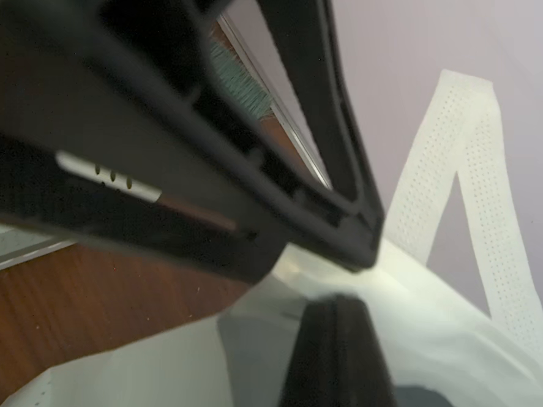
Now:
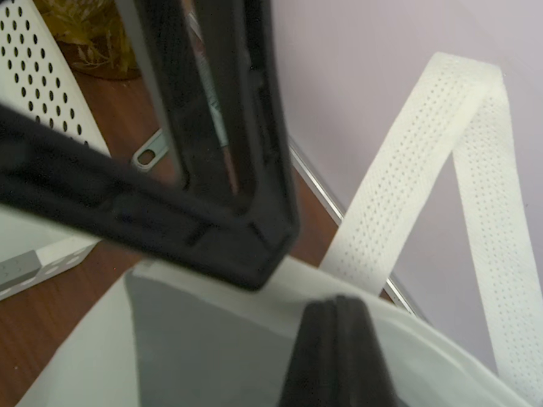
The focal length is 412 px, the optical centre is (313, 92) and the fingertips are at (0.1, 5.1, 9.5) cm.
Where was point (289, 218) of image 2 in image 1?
[376, 207]
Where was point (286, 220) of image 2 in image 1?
[375, 209]
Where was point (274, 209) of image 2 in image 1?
[367, 200]
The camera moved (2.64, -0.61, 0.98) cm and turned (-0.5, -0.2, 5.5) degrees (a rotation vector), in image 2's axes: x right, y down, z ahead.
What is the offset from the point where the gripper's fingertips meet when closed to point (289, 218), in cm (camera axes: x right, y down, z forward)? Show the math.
Same point in image 1: (376, 207)
Lens distortion: small
Corrected for the turn = (376, 207) rotated by (0.5, 0.2, -5.5) degrees = (388, 197)
Shift in x = 388 − 289 = 99 px
Pixels from centre = 388 − 313 = 75 px
Depth = (focal length × move right − pixels from centre × move ahead) ÷ shift = (412 × 2.64 − 75 × 0.98) ÷ 99 = (1087.68 − 73.5) ÷ 99 = 1014.18 ÷ 99 = 10.2 cm
Right of the camera ≈ -0.6 cm
Down from the camera ≈ 2.9 cm
From the fingertips = (right, down, depth) − fingertips = (-0.6, 2.9, 10.2) − (0.1, 5.1, 9.5) = (-0.7, -2.2, 0.7) cm
Is that point where the fingertips would close? no
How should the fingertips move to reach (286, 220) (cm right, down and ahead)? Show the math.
Same point in image 1: (375, 209)
Lens distortion: small
Corrected for the turn = (375, 209) rotated by (0.5, 0.2, -5.5) degrees = (387, 199)
Shift in x = 387 − 286 = 101 px
Pixels from centre = 387 − 313 = 74 px
Depth = (focal length × move right − pixels from centre × move ahead) ÷ shift = (412 × 2.64 − 74 × 0.98) ÷ 101 = (1087.68 − 72.52) ÷ 101 = 1015.16 ÷ 101 = 10.1 cm
Right of the camera ≈ -0.7 cm
Down from the camera ≈ 2.9 cm
From the fingertips = (right, down, depth) − fingertips = (-0.7, 2.9, 10.1) − (0.1, 5.1, 9.5) = (-0.8, -2.2, 0.6) cm
Is that point where the fingertips would close? maybe
